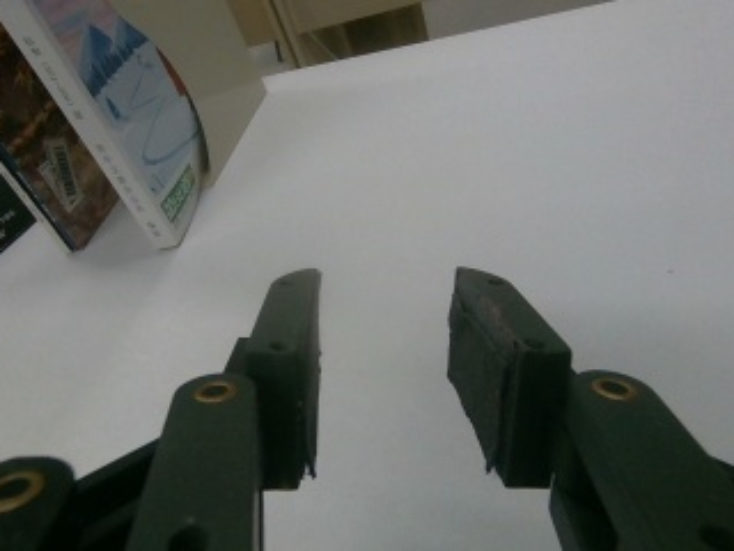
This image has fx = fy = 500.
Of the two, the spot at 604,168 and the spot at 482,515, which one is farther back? the spot at 604,168
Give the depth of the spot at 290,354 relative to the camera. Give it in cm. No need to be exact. 7cm
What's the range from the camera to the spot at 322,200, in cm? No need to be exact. 28cm
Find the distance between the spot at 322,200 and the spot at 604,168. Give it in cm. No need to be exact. 14cm
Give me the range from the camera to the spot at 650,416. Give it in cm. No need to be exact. 7cm
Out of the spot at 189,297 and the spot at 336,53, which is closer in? the spot at 189,297
